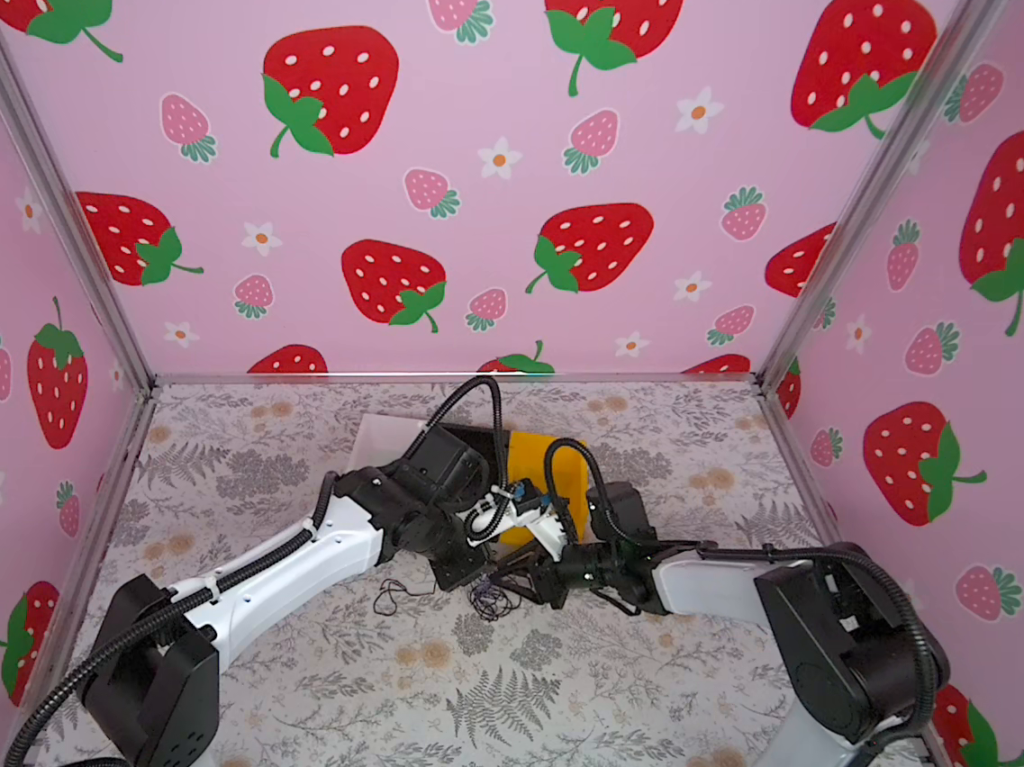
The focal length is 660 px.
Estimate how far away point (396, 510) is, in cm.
59.3
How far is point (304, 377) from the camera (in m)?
1.27
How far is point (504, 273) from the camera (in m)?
1.11
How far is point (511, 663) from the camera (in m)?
0.90
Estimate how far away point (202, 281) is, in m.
1.10
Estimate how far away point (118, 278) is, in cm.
109.8
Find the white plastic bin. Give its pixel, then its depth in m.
(379, 438), 1.094 m
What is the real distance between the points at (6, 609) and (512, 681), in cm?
68.2
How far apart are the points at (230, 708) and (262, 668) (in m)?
0.06
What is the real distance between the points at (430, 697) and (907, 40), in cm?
103.9
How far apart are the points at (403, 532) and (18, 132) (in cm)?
76.7
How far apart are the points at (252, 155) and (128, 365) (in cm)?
48.1
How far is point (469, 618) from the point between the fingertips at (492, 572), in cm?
8.2
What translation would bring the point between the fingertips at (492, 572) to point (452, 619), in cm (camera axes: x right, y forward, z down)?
-5.3, 2.9, 7.4
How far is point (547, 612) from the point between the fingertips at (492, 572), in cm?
11.2
